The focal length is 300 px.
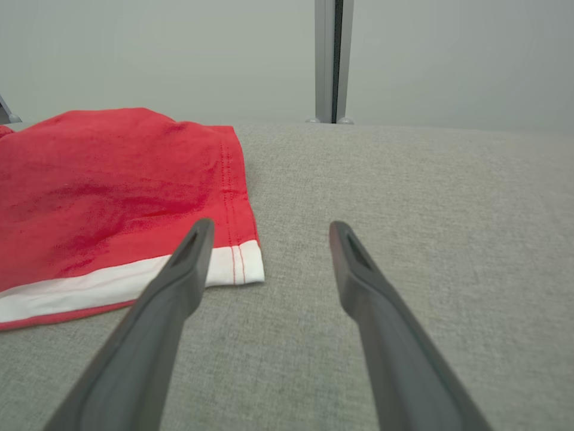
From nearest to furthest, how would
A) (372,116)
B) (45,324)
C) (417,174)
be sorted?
(45,324) < (417,174) < (372,116)

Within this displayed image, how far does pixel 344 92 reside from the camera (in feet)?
1.970

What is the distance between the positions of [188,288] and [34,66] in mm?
1008

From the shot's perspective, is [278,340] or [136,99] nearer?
[278,340]

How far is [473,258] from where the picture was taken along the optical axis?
0.178 meters

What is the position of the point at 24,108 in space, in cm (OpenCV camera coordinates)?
(-80.3, -32.9, 83.3)

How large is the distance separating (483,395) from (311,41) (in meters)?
0.586

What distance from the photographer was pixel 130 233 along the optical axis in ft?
0.627

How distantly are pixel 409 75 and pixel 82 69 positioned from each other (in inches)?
30.12

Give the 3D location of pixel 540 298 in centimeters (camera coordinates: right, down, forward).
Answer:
(13.5, 4.4, 15.6)

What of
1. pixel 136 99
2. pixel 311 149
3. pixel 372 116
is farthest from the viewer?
pixel 136 99

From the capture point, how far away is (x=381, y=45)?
1.732 ft

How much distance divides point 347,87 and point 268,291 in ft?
1.766

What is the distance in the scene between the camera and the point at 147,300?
0.235 feet

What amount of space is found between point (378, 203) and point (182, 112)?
631mm

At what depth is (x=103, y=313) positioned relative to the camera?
0.532ft

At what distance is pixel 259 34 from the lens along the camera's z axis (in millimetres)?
556

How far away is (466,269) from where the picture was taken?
0.566ft

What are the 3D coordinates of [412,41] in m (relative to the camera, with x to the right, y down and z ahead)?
(0.220, -0.306, 0.513)

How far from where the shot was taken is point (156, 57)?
633mm

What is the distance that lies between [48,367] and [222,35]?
61.6 centimetres

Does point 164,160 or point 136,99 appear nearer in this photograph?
point 164,160

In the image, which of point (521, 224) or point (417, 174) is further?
point (417, 174)
